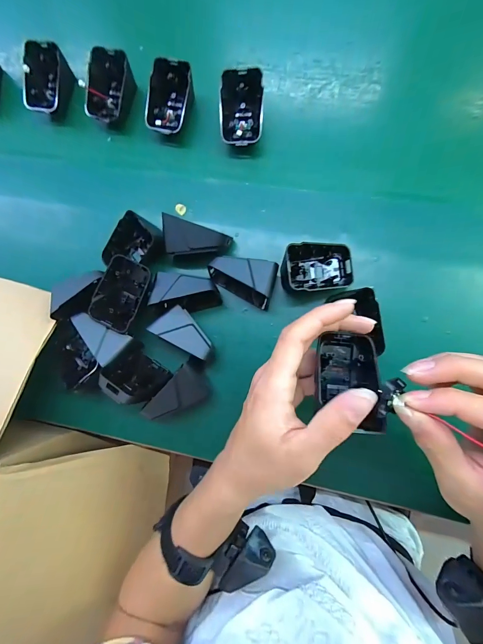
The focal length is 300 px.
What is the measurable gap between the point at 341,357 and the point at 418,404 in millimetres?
70

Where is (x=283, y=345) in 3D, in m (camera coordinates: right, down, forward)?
(0.027, 0.015, 0.193)

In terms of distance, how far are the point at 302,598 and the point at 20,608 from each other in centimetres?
25.9

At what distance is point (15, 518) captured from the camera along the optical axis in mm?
262

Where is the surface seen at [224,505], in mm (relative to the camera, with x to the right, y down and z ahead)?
(-12, 135, 219)

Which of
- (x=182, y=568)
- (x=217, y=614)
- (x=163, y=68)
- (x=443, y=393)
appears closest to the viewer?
(x=443, y=393)

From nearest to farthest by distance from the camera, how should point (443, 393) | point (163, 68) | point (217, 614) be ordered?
point (443, 393) → point (217, 614) → point (163, 68)

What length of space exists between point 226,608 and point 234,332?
0.890 feet

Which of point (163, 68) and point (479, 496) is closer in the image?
point (479, 496)

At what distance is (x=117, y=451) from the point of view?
1.083 feet

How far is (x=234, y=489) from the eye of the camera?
0.714 feet

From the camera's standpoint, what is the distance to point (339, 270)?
30.4 cm

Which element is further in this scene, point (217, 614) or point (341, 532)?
point (341, 532)

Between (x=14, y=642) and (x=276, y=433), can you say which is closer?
(x=276, y=433)

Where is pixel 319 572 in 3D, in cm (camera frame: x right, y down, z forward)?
(7.4, 23.9, 28.2)

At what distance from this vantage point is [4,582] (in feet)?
0.862

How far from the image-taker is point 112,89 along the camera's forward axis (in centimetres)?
34.4

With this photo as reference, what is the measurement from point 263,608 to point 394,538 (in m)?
0.211

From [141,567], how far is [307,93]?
52.9 centimetres

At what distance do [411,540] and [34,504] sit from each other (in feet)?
1.458

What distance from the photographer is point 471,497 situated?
6.86 inches

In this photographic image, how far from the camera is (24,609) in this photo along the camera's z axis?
275mm

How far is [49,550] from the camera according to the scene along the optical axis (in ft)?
0.955
